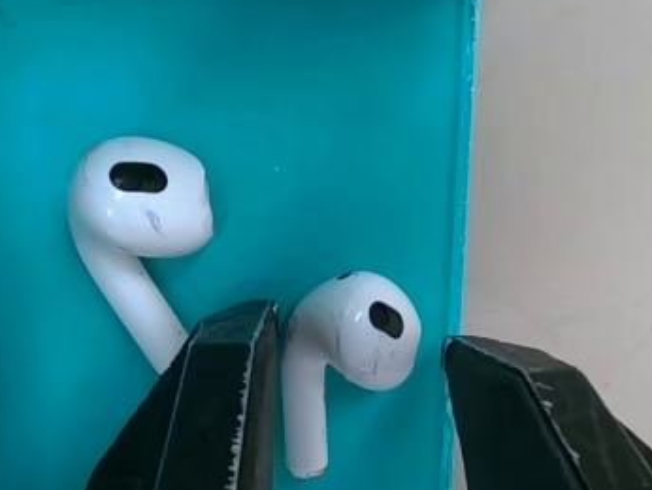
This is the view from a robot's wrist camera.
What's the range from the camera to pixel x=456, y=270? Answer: The camera is separated from pixel x=456, y=270 by 0.106 meters.
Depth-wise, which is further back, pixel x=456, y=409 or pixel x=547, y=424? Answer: Between pixel x=456, y=409 and pixel x=547, y=424, the greater distance from the camera belongs to pixel x=456, y=409.
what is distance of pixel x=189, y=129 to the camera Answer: Measured from the camera, pixel x=189, y=129 is 0.095 meters away.
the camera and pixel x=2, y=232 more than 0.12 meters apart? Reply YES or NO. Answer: NO
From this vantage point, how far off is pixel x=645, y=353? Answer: Pixel x=645, y=353 appears at a camera distance of 0.119 meters.
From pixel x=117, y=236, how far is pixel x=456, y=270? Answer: The real-world distance between pixel x=117, y=236 and pixel x=456, y=270 is approximately 0.047 meters.
